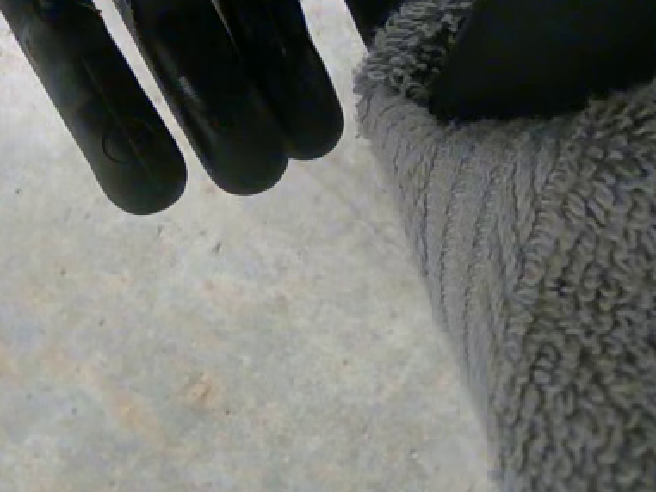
Prompt: Distance of pixel [14, 123] from the lens?
Response: ~673 mm

Prompt: Calculate the distance from pixel [14, 123] to pixel [240, 449].
Response: ~395 mm

Prompt: Tell me how far it is between pixel [142, 477] and pixel [123, 489].
Response: ~19 mm

Prompt: If I'm looking through this camera, how far away is pixel [123, 489]?
Response: ~629 mm

